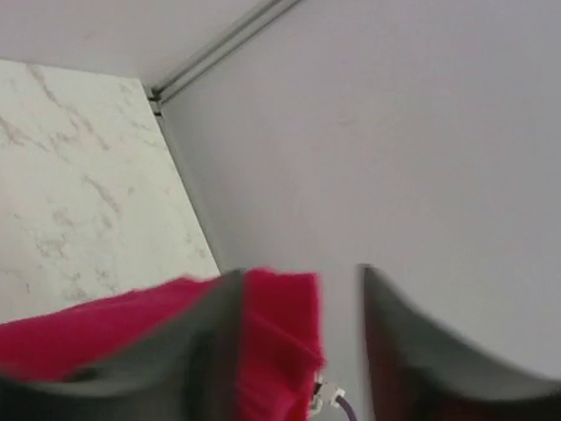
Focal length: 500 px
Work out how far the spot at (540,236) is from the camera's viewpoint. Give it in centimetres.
63.4 cm
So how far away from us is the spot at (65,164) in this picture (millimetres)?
668 mm
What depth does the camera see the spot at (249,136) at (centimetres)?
84.0 cm
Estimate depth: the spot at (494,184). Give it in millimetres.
656 mm
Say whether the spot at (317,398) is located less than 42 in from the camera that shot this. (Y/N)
Y
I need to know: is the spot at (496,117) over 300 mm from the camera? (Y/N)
Y
